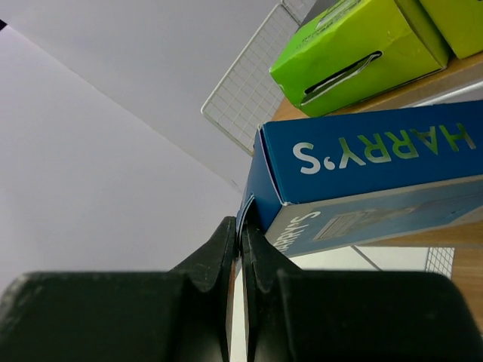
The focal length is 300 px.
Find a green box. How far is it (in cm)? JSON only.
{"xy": [363, 48], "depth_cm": 16.0}
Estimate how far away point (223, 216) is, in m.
1.026
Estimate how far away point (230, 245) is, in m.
0.109
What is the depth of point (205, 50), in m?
0.563
